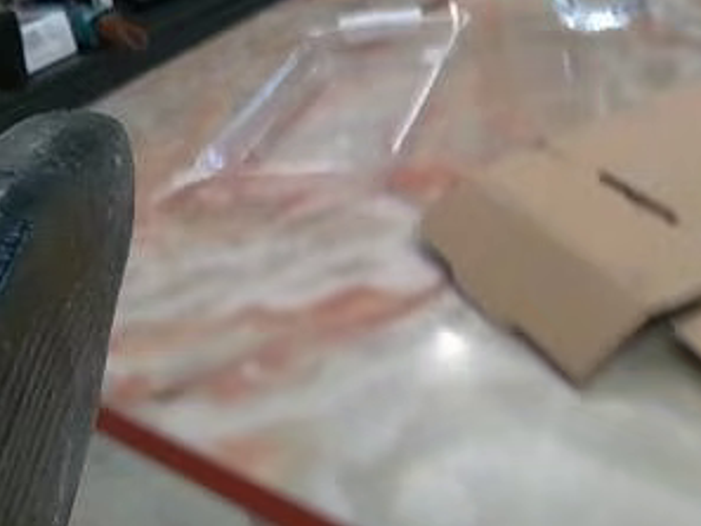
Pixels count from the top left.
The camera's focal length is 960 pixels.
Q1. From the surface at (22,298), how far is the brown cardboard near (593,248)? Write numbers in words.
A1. twenty-five centimetres

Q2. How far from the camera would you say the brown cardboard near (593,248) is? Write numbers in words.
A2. thirty centimetres

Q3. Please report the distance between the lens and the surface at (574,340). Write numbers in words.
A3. twenty-seven centimetres

